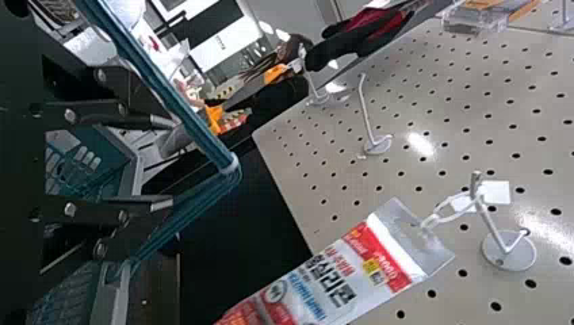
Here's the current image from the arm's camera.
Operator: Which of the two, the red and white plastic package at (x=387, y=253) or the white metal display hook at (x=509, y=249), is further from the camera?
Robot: The white metal display hook is further.
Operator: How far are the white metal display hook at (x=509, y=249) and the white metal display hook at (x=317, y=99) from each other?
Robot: Just about 35.6 cm.
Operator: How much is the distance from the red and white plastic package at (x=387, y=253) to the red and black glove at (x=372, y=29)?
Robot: Close to 36.2 cm.
